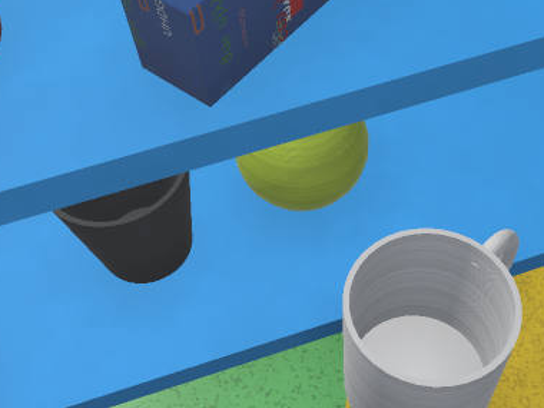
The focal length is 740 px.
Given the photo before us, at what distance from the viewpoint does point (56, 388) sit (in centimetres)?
41.1

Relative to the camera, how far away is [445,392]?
320mm

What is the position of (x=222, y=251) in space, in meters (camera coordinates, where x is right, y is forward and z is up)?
(-0.030, 0.453, -0.029)

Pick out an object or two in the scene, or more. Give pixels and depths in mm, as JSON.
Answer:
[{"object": "mug", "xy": [428, 332], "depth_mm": 425}]

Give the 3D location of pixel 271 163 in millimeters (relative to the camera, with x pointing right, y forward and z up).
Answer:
(0, 414, 22)

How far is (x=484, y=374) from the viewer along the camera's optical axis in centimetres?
31.6

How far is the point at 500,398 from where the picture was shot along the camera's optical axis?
404 millimetres

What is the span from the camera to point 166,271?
44.0 cm

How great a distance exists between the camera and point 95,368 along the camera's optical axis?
41.6cm

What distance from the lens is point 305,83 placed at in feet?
0.905

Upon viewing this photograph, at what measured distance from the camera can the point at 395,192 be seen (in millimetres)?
467
